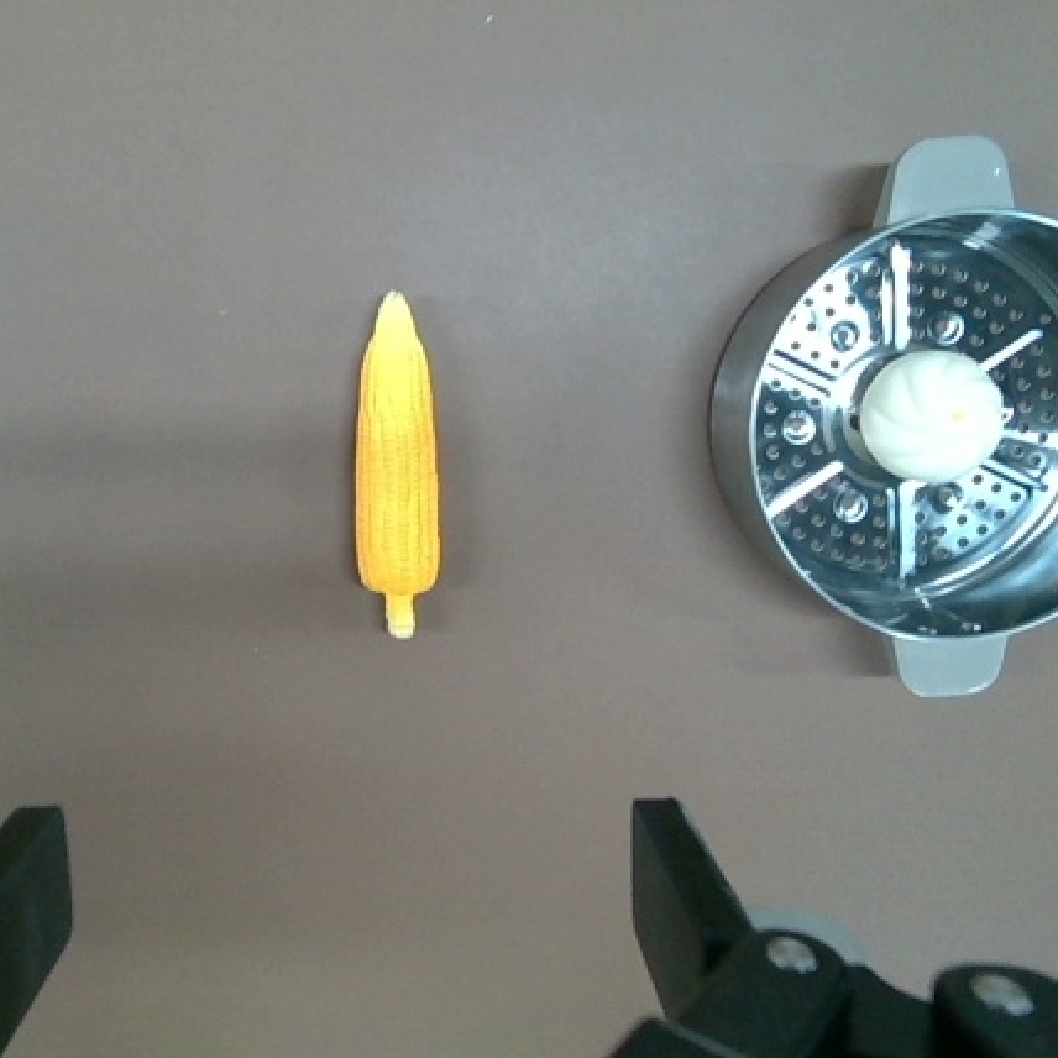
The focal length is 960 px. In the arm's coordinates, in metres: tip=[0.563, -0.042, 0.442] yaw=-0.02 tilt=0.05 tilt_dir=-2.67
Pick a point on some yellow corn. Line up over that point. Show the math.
Yellow corn: at (396, 441)
Where the gripper would land: (420, 475)
Error right in the picture ≈ -0.013 m
Error up in the picture ≈ 0.021 m
Picture right, in the arm's axes = (cos(yaw), sin(yaw)) = (cos(-0.02), sin(-0.02)) = (1.000, -0.020)
Picture up, in the arm's axes = (-sin(yaw), cos(yaw)) = (0.020, 1.000)
Move = error right × picture right + error up × picture up = -0.013 × (1.000, -0.020) + 0.021 × (0.020, 1.000) = (-0.013, 0.021) m
New position = tip + move = (0.563, -0.042) + (-0.013, 0.021) = (0.550, -0.021) m
Length of the move = √((-0.013)² + 0.021²) = 0.025 m
Already lined up (within 0.02 m)? 0.025 ≥ 0.02, so no
